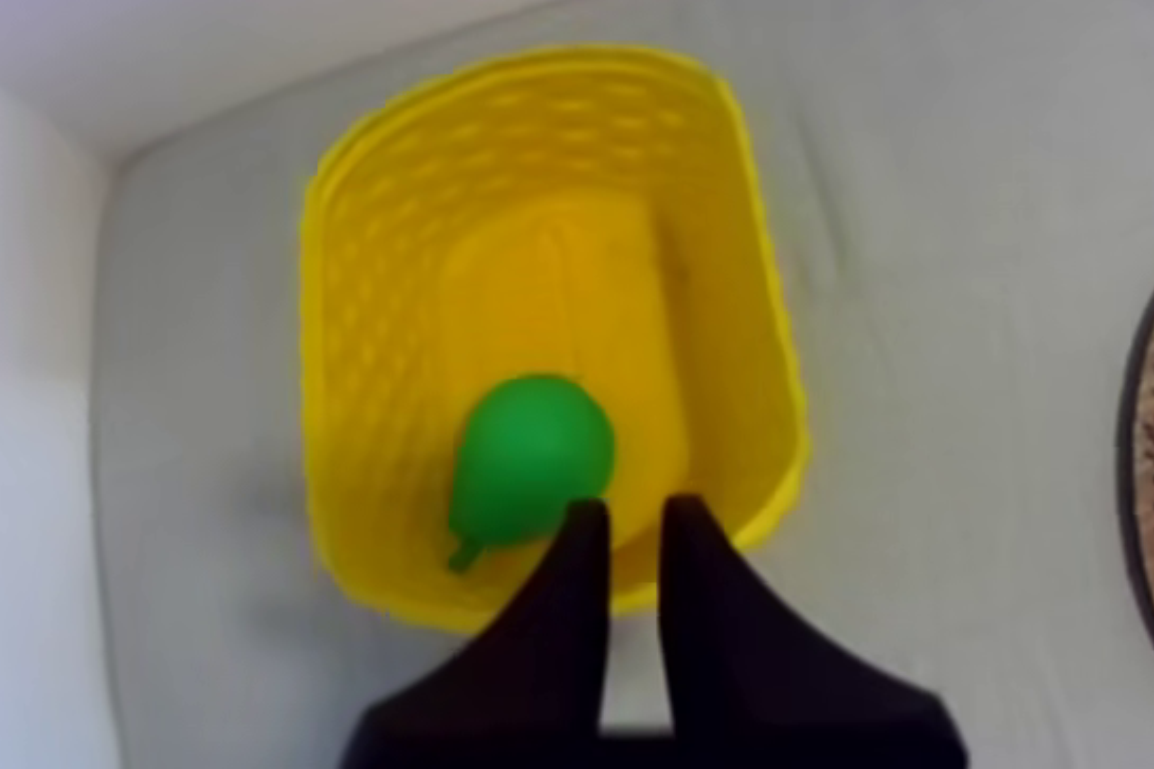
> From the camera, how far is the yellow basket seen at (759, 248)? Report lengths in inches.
11.5 in.
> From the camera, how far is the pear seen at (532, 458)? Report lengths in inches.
14.0 in.
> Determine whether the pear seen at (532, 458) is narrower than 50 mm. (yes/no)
No.
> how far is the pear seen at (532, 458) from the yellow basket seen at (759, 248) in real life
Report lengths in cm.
13.6 cm.
